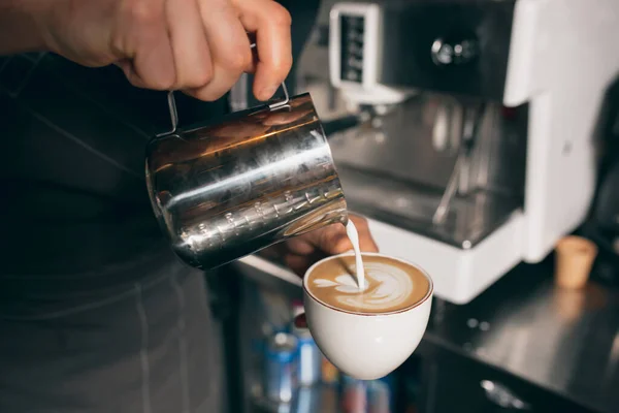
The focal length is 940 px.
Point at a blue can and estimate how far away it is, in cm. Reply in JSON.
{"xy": [282, 367], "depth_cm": 133.6}
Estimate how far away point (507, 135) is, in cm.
113.3
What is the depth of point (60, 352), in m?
0.865
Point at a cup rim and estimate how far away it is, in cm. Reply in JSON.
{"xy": [373, 255], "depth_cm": 75.7}
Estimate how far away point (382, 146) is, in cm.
119.0
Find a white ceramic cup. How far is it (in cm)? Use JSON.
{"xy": [366, 331], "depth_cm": 68.9}
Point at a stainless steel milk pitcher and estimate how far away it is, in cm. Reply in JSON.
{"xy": [242, 182], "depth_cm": 67.2}
